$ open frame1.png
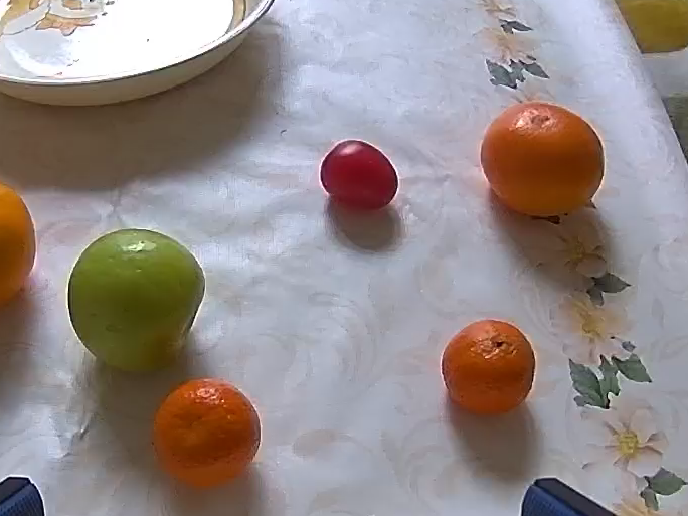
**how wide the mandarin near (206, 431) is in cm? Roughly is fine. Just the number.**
4

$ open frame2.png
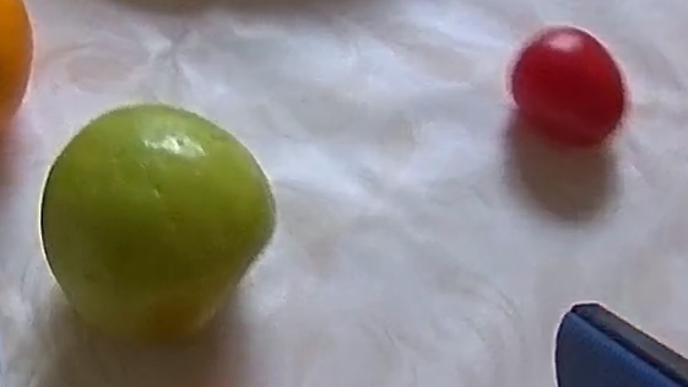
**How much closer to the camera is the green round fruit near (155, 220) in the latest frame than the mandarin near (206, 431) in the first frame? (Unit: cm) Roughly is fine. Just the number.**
6

